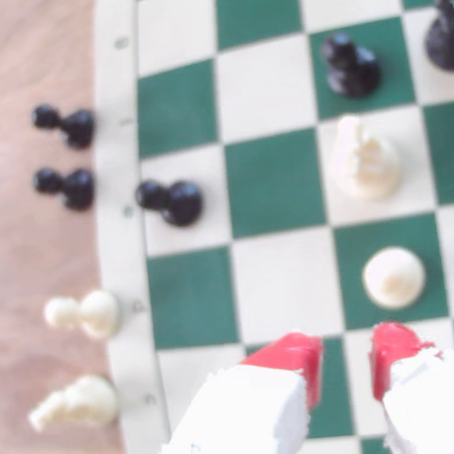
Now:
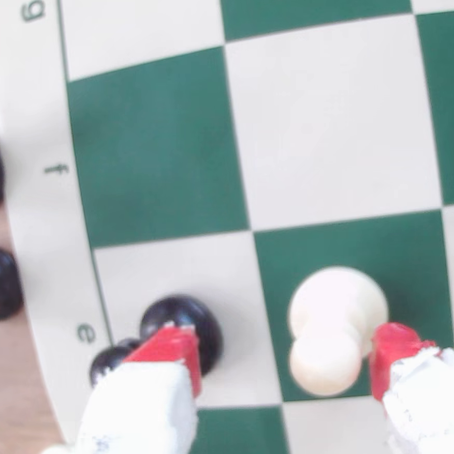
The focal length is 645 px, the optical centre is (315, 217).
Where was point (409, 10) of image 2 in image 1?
[304, 32]
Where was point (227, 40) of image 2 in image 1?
[218, 54]
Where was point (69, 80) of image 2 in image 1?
[138, 78]
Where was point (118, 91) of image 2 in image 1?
[163, 82]
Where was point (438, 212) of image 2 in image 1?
[317, 128]
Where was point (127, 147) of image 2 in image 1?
[165, 109]
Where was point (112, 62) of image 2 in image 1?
[161, 68]
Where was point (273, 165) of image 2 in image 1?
[235, 112]
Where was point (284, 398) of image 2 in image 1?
[233, 242]
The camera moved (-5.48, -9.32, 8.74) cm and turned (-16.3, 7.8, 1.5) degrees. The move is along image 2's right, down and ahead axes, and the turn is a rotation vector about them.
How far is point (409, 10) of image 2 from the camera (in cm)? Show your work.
Match in image 1: (304, 32)
Lens distortion: too large to triangulate
Depth by eye ≈ 11.6 cm
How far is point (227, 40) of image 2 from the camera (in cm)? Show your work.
Match in image 1: (218, 54)
Lens distortion: too large to triangulate
Depth by eye ≈ 12.2 cm
